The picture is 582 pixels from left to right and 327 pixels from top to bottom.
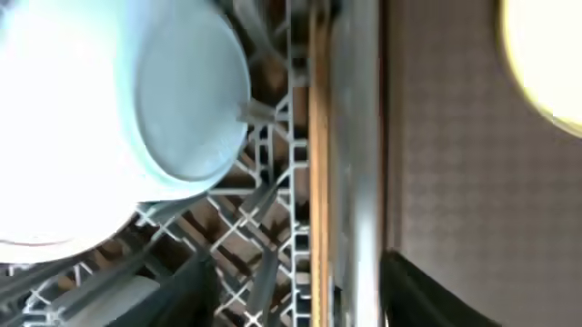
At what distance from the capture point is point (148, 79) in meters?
0.109

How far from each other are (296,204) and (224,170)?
3.12 inches

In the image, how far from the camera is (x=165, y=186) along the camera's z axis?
5.04 inches

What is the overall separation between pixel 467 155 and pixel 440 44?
0.085 metres

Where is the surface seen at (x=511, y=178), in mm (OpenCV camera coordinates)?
(166, 11, 223)

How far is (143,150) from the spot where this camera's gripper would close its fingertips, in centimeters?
7.1

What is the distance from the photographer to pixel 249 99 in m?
0.170

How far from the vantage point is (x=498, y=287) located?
0.764 ft

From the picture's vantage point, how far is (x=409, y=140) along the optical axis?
224 millimetres

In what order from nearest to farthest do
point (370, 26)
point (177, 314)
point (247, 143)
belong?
point (177, 314), point (370, 26), point (247, 143)

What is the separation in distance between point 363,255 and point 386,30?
0.166 metres

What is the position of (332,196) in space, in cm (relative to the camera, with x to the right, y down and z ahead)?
(2.6, 2.2, 20.0)

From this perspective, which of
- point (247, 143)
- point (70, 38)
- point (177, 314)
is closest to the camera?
point (177, 314)

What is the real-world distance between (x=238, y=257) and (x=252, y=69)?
14.8 cm

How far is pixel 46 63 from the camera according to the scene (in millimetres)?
103

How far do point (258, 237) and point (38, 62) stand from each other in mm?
172

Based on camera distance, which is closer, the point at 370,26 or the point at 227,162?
the point at 370,26

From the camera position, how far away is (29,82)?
0.340 ft

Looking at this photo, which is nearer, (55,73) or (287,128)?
(55,73)

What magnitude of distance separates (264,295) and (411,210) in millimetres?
131

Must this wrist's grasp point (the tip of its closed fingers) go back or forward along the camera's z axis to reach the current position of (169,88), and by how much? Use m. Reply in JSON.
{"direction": "forward", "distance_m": 0.023}

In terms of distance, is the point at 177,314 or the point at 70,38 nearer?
the point at 177,314

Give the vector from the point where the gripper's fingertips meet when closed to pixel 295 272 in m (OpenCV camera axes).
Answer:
(0.002, 0.051, 0.133)

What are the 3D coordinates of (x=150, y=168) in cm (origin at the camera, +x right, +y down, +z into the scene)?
(-5.7, 0.2, 11.8)

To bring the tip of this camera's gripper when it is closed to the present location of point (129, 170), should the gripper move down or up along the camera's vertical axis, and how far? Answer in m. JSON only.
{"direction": "up", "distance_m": 0.031}

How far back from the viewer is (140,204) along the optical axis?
0.483ft

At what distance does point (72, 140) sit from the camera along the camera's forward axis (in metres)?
0.110
